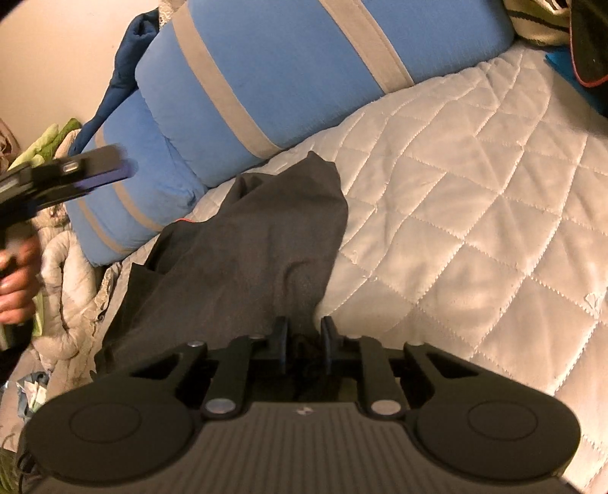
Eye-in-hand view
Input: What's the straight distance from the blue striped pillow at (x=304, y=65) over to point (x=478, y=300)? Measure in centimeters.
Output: 32.8
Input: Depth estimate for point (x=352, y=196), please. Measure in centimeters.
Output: 23.7
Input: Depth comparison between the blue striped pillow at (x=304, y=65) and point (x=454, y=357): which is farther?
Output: blue striped pillow at (x=304, y=65)
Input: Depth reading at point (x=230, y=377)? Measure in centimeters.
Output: 6.9
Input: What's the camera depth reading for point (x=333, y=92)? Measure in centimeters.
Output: 31.4
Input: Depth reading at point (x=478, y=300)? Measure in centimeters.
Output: 11.8
